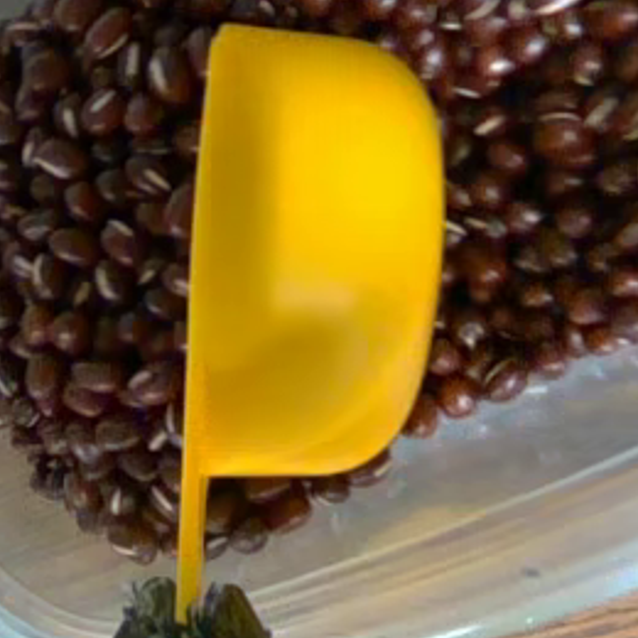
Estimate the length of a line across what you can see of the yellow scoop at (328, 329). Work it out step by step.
True size ≈ 3.1 cm
Endpoints: (190, 321), (430, 335)
Apparent size = √((430 - 190)² + (335 - 321)²) = 240 px
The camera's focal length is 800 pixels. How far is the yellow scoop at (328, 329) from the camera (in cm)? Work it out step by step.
Distance from the camera = focal length × true size / apparent size = 800 × 3.1 / 240 = 10.3 cm
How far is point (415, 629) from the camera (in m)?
0.086
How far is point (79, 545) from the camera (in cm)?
14.5
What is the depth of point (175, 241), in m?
0.124
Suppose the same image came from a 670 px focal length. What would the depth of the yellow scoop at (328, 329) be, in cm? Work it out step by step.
Distance from the camera = focal length × true size / apparent size = 670 × 3.1 / 240 = 8.7 cm
